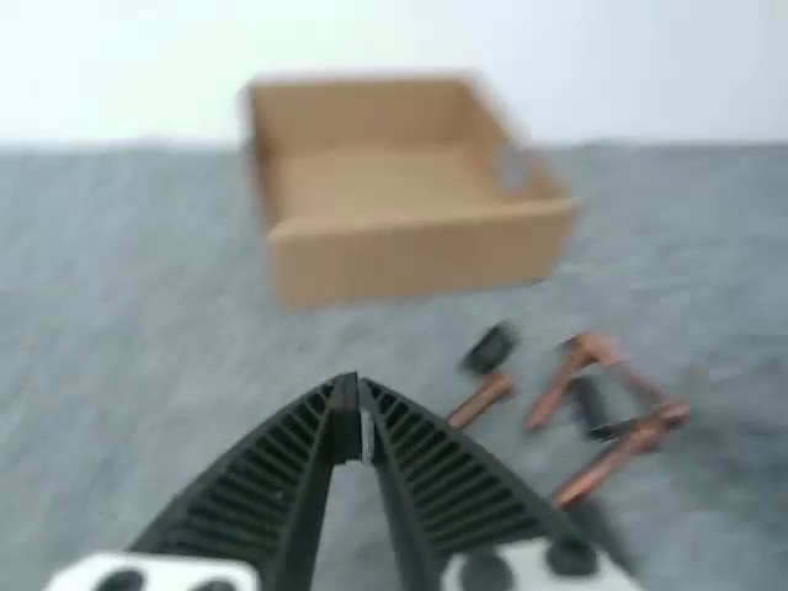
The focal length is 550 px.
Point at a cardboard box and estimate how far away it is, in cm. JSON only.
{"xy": [398, 191], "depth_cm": 44.7}
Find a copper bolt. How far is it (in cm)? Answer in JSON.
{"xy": [496, 387], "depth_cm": 30.6}
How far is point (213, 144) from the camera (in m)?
0.48
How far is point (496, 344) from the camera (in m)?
0.32
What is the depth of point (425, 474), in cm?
9.3
